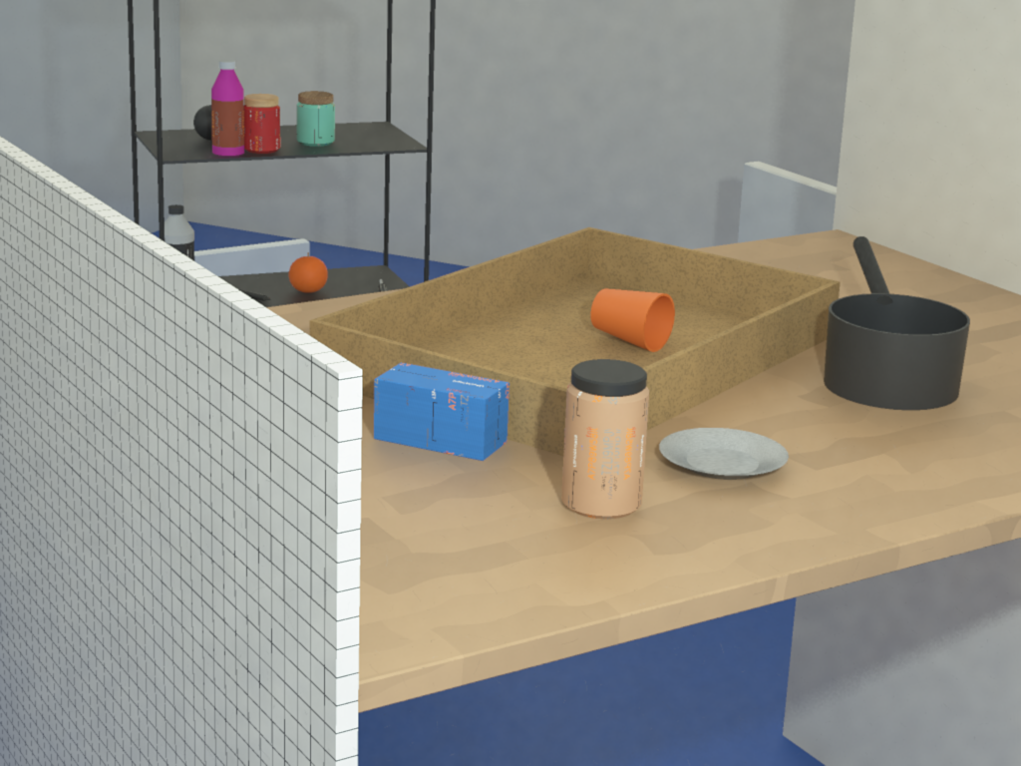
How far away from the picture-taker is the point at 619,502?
1.880m

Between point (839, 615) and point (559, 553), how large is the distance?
1470 mm

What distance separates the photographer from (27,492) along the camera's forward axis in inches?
87.36

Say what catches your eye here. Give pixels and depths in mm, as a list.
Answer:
- pot (893, 357): 2206 mm
- plate (723, 452): 2065 mm

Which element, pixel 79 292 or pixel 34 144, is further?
pixel 34 144

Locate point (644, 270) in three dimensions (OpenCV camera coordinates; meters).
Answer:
(0.190, -0.159, 2.638)

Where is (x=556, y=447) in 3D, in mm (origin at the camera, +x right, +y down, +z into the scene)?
(51, 71, 2050)

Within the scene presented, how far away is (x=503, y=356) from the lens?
2350 mm

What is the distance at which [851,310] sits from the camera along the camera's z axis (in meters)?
2.344

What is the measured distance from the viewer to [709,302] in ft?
8.490

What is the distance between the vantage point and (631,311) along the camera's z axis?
7.757 feet

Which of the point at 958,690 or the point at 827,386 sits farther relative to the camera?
the point at 958,690

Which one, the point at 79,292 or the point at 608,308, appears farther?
the point at 608,308

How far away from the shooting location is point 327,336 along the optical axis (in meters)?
2.214

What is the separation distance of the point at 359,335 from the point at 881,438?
0.616m

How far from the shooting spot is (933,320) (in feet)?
7.666

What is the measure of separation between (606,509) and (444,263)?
431.6 cm

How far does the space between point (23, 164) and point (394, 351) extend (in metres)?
0.462
